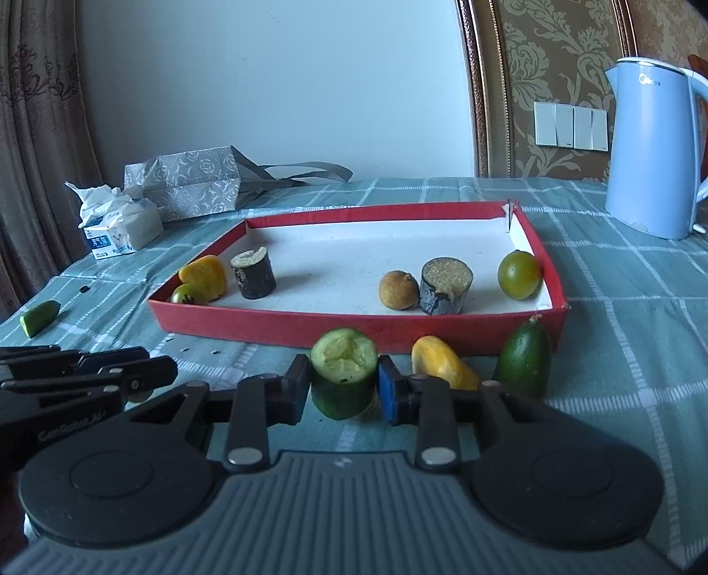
<question>Which object has the greater depth, the patterned bag at (186, 182) or the red tray at (275, 325)?
(1) the patterned bag
(2) the red tray</question>
<answer>1</answer>
<question>Find the depth of the green round fruit at (519, 274).
(1) 45.4 centimetres
(2) 21.0 centimetres</question>
<answer>2</answer>
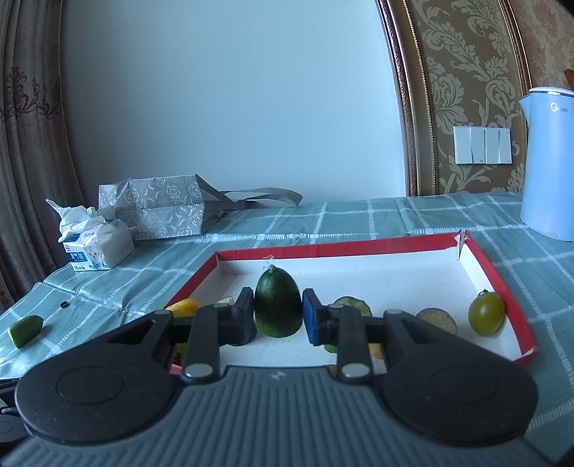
<question>Which object has the greater depth, the red tray at (502, 287) or the point at (138, 161)?
(1) the point at (138, 161)
(2) the red tray at (502, 287)</question>
<answer>1</answer>
<question>Find the depth of the point at (104, 282).
(1) 38.1 centimetres
(2) 72.4 centimetres
(3) 10.6 centimetres
(4) 20.1 centimetres</question>
<answer>1</answer>
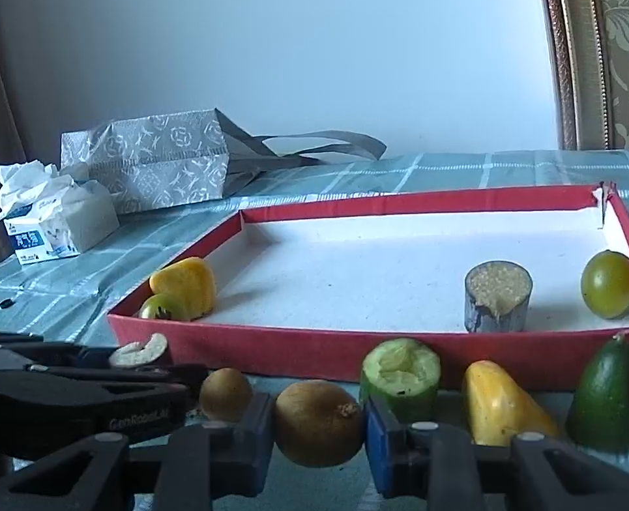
<question>Which object has the greater depth, the brown kiwi at (319, 422) or the yellow fruit at (498, 403)?
(1) the brown kiwi
(2) the yellow fruit</question>
<answer>2</answer>
<question>Find the depth of the point at (41, 489).
(1) 6.7 centimetres
(2) 10.6 centimetres</question>
<answer>1</answer>
